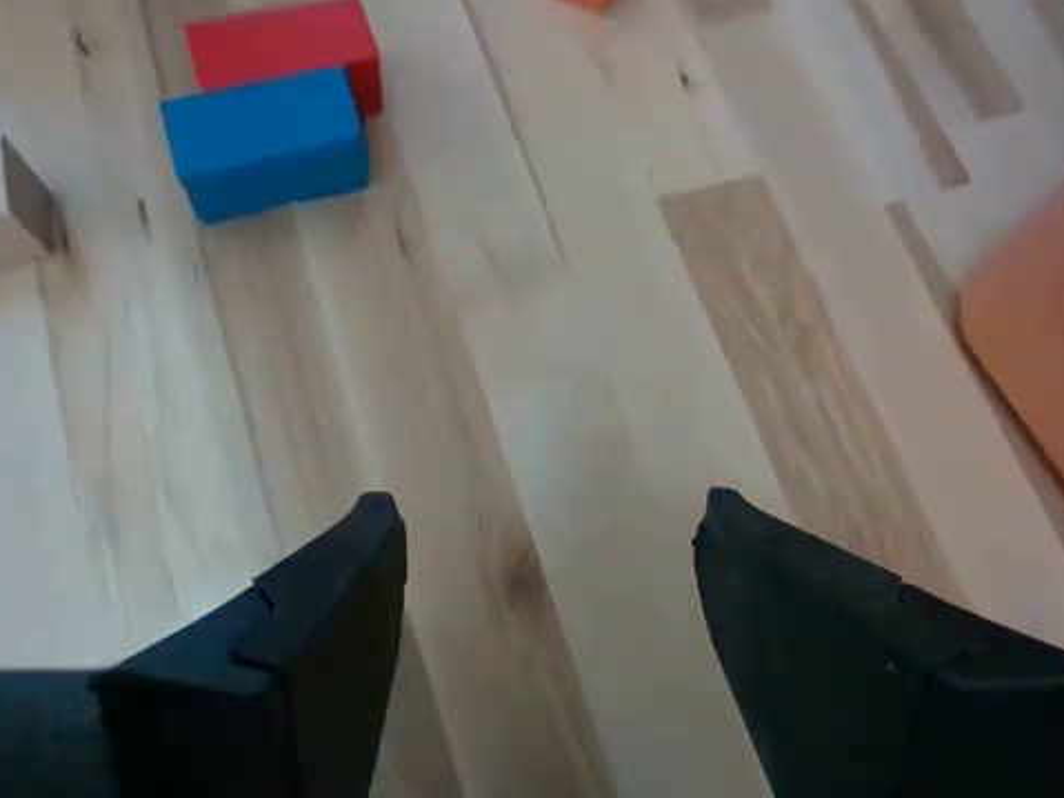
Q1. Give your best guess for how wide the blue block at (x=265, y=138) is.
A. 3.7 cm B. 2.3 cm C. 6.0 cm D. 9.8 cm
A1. A

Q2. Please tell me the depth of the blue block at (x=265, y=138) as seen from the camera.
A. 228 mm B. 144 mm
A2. A

